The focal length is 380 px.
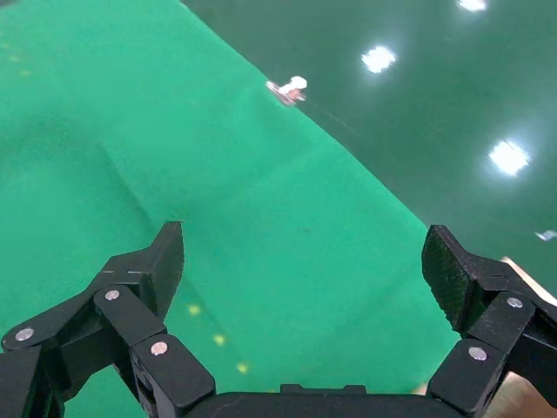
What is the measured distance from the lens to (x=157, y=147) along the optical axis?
0.67 m

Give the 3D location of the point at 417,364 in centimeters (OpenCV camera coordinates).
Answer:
(17.5, 19.5, 47.1)

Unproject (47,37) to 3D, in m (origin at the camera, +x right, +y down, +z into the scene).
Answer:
(-0.522, -0.387, 0.859)

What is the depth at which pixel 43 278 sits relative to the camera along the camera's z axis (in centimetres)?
57.2

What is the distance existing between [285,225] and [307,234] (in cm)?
3.6

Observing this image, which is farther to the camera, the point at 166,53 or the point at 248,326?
the point at 166,53

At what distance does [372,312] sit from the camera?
1.655 feet

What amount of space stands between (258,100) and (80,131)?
337 millimetres

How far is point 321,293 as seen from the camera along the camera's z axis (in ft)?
1.71

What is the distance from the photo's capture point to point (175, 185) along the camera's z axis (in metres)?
0.63

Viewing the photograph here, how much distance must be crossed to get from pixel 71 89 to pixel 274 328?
24.92 inches

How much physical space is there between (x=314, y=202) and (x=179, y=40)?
492mm

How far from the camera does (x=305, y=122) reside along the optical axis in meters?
0.66

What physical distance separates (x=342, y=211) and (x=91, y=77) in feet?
1.93

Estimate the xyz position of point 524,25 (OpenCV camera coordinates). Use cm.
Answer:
(46.7, -34.8, 71.3)

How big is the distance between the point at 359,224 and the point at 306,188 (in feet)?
0.33

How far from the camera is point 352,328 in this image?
498 millimetres

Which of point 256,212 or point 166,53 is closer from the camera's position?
point 256,212

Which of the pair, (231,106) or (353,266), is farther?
(231,106)

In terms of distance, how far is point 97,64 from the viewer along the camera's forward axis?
79.8cm

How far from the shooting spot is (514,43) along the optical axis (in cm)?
69.6
